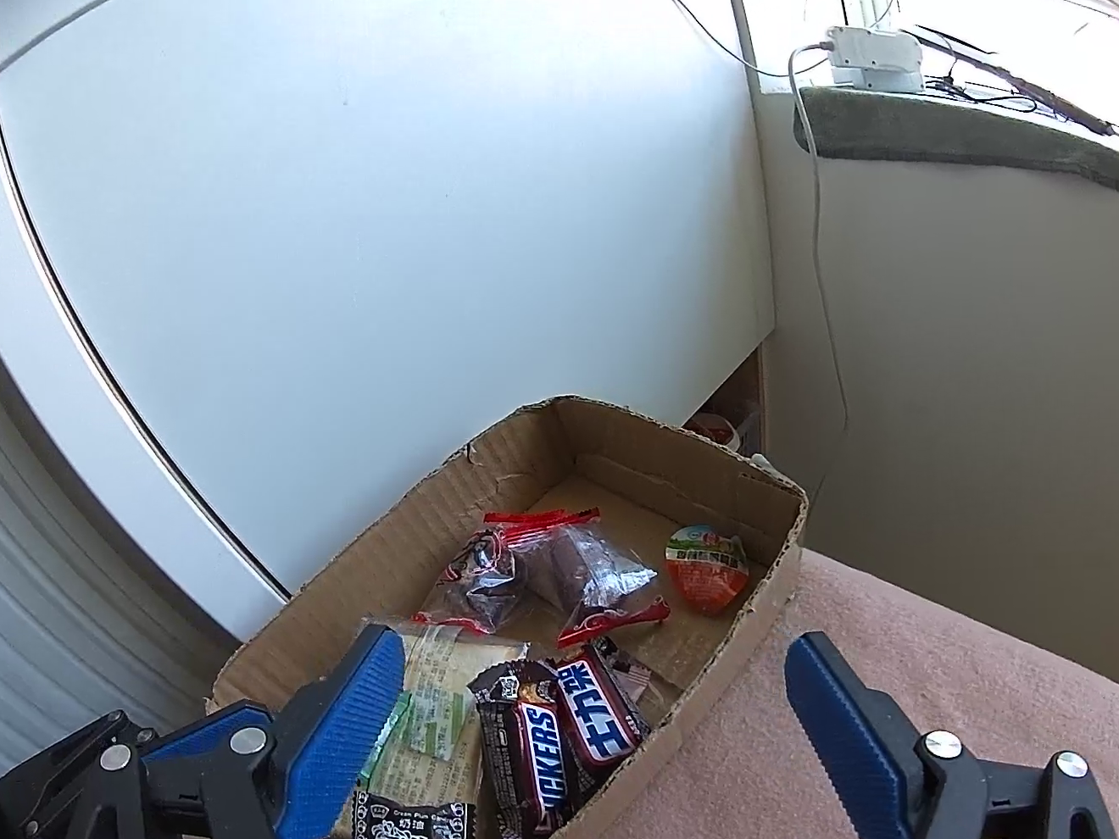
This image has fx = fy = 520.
(1) If you tore the picture into two strips with a vertical tear separating the cracker pack from the orange jelly cup, which strip would the cracker pack be on, the right or left strip? Answer in JSON.
Solution: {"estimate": "left"}
(2) If the orange jelly cup started tipping sideways toward the black plum candy at (410,830), which side of the orange jelly cup, right or left as the camera sees it, would need a brace? Answer in JSON.
Solution: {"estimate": "left"}
(3) Cutting the print down the middle and keeping only the left piece, would you still have most of the white cabinet at (334,212)? Answer in JSON.
Solution: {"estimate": "yes"}
(4) If the frame stays fixed, which way must the picture move to put the pink cloth at (757,819) in the centre, left or right? Answer in JSON.
Solution: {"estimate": "left"}
(5) If a gradient fades the image to black at its bottom edge, which of the black plum candy at (410,830) or the cracker pack would be dimmed more? Answer in JSON.
Solution: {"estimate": "the black plum candy"}
